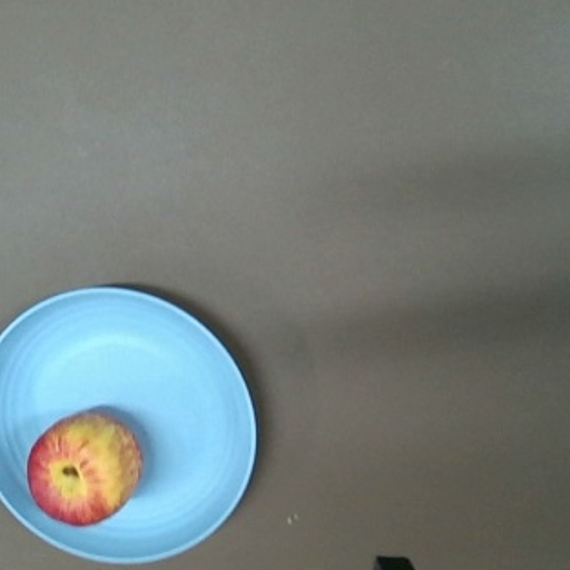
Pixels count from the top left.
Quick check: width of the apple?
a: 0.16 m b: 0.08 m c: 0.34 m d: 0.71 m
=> b
